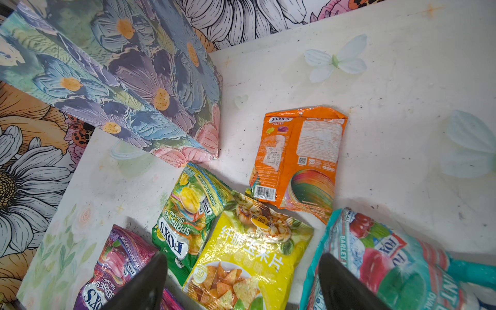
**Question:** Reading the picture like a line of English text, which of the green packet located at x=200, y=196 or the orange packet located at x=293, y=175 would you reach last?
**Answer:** the orange packet

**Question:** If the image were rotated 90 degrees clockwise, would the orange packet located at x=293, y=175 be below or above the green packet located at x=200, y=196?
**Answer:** below

